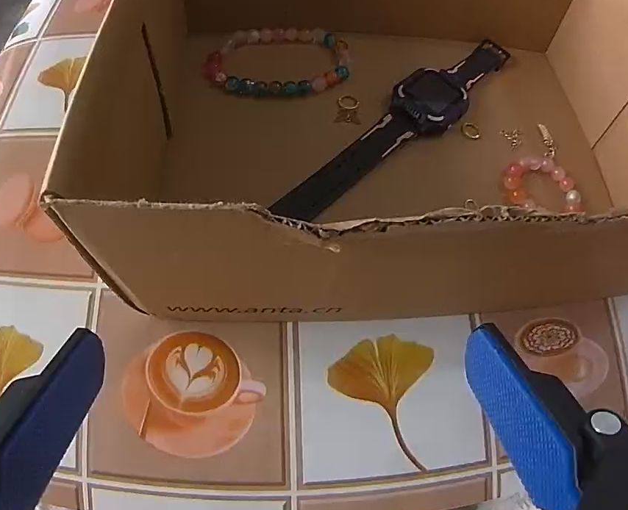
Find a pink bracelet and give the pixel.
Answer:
(542, 185)

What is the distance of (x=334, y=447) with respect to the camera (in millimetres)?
195

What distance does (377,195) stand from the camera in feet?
0.819

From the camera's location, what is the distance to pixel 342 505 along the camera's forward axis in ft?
0.603

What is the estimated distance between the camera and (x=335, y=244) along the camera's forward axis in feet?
0.419

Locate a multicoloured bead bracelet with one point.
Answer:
(276, 71)

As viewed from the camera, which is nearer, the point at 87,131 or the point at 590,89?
the point at 87,131

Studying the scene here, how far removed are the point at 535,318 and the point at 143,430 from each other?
0.688 feet

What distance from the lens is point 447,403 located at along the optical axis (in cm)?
20.7

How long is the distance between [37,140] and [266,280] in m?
0.199

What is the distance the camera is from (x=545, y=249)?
145 millimetres

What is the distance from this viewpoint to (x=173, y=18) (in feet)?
0.787

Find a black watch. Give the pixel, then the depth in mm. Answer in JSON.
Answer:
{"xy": [402, 123], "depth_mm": 264}

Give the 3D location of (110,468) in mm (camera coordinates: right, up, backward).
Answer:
(-92, -102, -178)

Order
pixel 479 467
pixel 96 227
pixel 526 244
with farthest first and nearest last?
pixel 479 467 > pixel 526 244 > pixel 96 227

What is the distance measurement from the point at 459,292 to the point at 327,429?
0.281ft

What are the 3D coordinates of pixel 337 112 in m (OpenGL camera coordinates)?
(0.016, 0.088, -0.272)

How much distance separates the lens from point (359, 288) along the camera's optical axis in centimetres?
16.8

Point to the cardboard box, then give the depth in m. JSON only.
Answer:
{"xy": [431, 268], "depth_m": 0.152}

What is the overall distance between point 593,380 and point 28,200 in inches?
13.51

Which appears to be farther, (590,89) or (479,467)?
(590,89)
